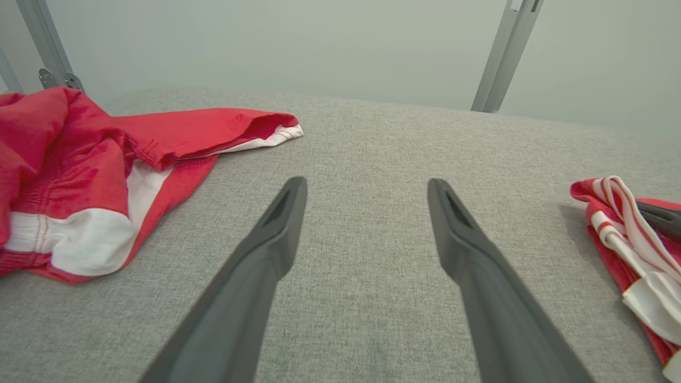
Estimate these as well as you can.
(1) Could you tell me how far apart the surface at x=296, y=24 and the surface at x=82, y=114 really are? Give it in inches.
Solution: 19.7 in
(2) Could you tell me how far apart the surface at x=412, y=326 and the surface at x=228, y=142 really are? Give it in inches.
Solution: 7.7 in
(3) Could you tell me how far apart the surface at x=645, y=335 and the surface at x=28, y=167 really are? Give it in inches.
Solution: 14.5 in
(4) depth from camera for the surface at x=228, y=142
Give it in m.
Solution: 0.254 m
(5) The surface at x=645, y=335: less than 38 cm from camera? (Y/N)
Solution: Y
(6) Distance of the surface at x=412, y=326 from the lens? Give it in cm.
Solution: 16.8 cm
